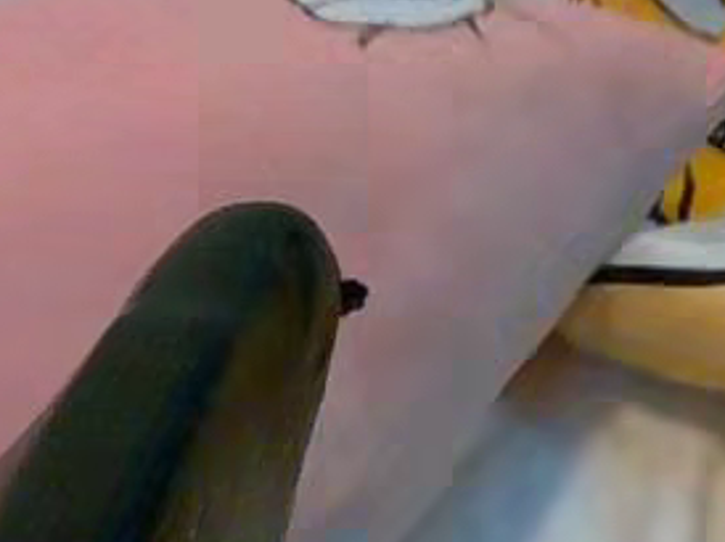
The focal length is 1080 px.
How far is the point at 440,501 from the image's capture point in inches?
12.96

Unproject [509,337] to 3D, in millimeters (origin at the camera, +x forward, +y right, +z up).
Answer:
(293, 40, -18)

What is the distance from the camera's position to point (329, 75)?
292 mm

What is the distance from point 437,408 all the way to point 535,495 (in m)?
0.072

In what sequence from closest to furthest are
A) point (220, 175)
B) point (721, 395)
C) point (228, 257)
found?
point (228, 257)
point (220, 175)
point (721, 395)

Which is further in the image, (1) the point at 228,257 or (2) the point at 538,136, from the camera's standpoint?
(2) the point at 538,136

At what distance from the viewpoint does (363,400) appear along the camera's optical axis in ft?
0.818

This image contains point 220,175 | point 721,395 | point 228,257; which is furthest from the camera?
point 721,395

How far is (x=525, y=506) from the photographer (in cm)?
32.1

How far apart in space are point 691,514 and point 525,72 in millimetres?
139

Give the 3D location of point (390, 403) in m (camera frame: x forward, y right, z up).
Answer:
(0.255, 0.007, -0.031)

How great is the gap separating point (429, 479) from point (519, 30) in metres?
0.144

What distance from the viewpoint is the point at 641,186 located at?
33.9cm

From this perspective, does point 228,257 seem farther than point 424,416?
No

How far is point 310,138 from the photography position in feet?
0.894

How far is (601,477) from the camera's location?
325 mm

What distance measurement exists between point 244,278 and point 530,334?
8.82 inches

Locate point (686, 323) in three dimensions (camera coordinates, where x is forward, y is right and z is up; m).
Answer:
(0.315, 0.097, -0.016)

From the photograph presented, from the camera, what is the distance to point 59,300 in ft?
0.755

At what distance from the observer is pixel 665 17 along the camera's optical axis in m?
0.609

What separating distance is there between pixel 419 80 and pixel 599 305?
0.098m

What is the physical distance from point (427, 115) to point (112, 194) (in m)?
0.085
